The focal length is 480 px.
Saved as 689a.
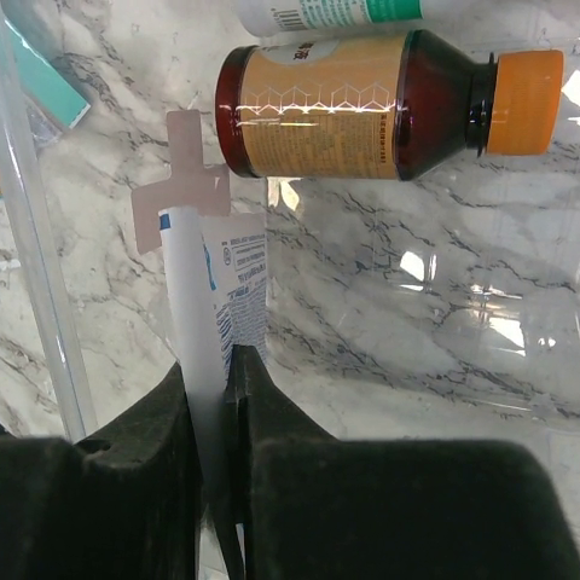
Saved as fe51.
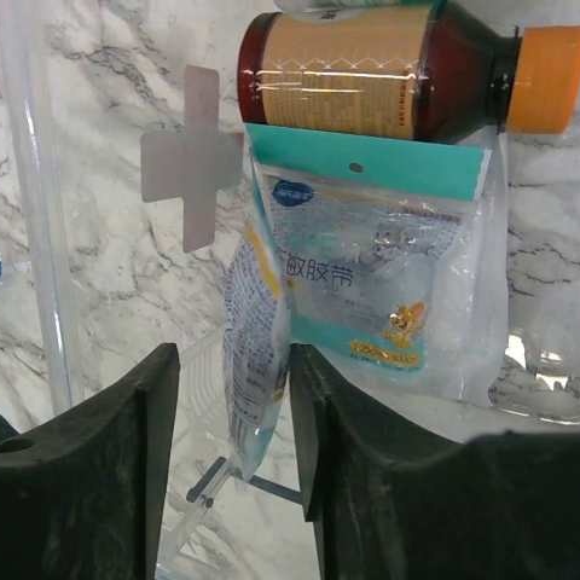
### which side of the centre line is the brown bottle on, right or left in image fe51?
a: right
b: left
a

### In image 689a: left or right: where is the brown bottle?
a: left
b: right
b

